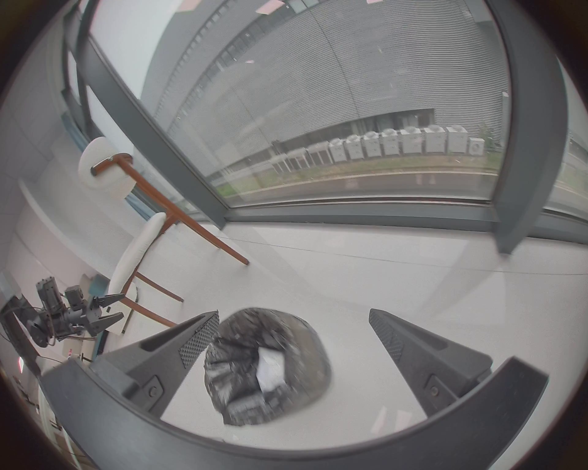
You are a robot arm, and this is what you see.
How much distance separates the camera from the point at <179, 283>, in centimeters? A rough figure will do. Maybe 94 cm.
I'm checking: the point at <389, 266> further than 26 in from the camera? nope
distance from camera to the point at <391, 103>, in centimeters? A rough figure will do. Depth: 26 cm.
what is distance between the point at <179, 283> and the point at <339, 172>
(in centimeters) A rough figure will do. 118 cm
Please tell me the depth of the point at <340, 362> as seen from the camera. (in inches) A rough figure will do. That's 13 in.
